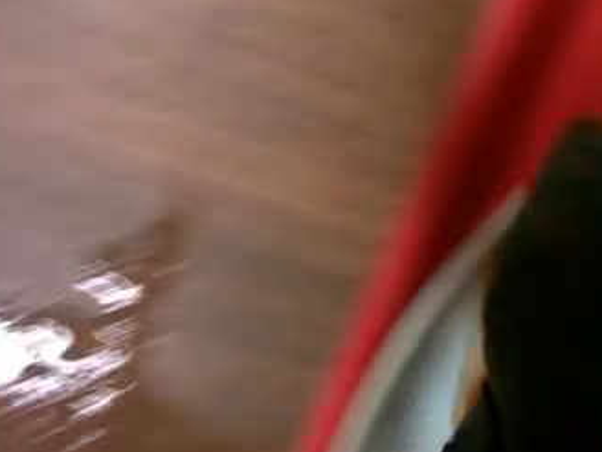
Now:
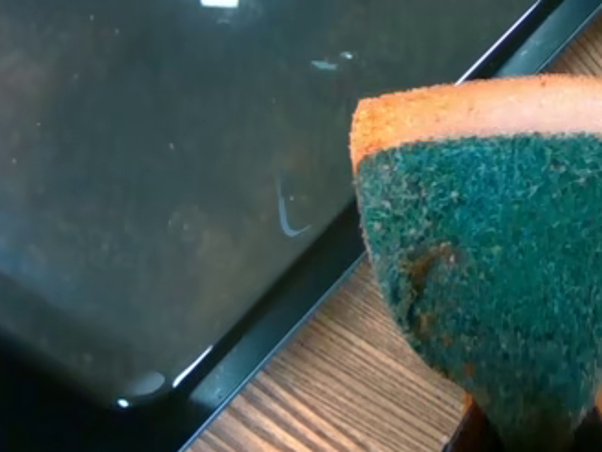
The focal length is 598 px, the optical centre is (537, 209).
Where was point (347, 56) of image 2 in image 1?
out of view
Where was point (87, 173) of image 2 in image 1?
out of view
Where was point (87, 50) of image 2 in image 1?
out of view
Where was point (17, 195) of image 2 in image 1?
out of view
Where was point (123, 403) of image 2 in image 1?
out of view
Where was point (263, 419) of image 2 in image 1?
out of view
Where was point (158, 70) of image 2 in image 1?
out of view
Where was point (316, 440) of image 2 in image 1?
out of view
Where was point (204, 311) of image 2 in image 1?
out of view
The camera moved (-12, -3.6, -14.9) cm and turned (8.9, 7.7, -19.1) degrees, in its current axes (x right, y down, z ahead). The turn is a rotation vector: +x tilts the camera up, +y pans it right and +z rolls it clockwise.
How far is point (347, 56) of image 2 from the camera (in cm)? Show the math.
Match in image 1: out of view, so can't triangulate
Estimated depth ≈ 18.2 cm
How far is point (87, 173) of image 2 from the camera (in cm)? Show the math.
Match in image 1: out of view, so can't triangulate
Estimated depth ≈ 16.9 cm
